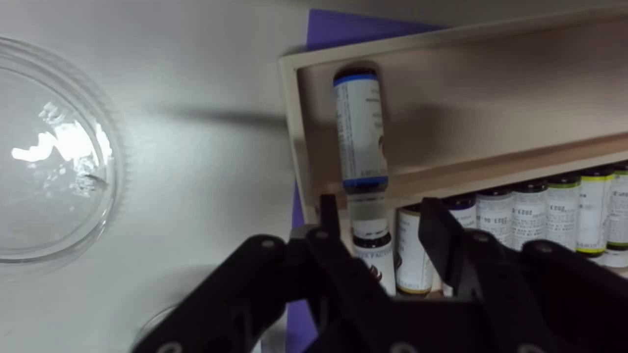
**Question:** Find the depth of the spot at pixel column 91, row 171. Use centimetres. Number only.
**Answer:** 19.8

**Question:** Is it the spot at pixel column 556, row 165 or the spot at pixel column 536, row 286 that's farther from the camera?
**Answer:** spot at pixel column 556, row 165

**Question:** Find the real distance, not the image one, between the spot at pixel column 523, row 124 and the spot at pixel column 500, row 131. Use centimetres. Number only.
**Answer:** 1.6

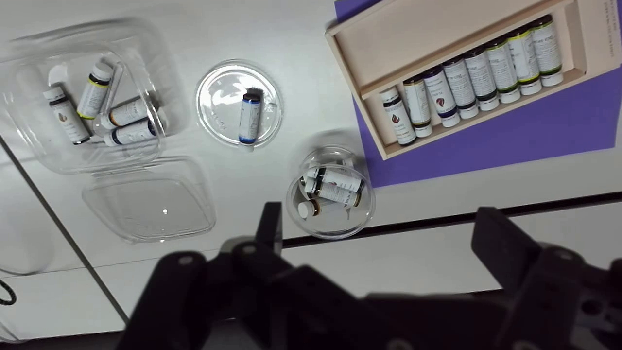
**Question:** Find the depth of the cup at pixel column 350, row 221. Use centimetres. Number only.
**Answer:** 52.8

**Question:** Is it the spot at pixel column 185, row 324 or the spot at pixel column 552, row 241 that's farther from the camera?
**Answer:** spot at pixel column 552, row 241

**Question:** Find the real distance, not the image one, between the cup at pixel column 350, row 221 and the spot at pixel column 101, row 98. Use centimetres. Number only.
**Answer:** 38.2

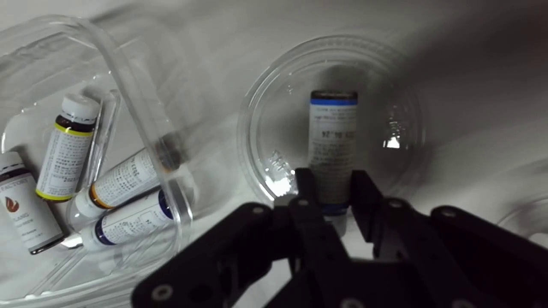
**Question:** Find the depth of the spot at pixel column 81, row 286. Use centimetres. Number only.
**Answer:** 26.0

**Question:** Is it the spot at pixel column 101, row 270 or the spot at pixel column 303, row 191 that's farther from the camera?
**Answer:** spot at pixel column 101, row 270

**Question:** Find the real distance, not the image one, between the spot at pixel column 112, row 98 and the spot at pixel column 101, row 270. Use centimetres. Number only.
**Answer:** 13.9

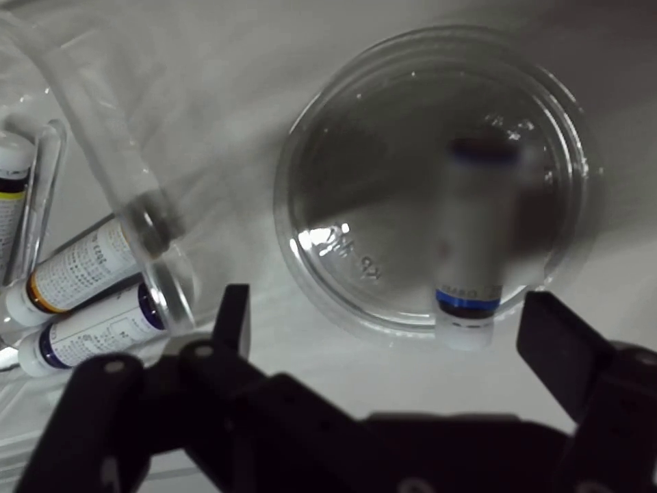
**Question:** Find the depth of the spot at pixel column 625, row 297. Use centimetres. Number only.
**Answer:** 21.3

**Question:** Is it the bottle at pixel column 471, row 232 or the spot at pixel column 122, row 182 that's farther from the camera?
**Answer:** spot at pixel column 122, row 182

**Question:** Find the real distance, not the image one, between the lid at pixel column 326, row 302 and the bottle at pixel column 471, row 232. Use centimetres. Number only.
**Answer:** 7.3

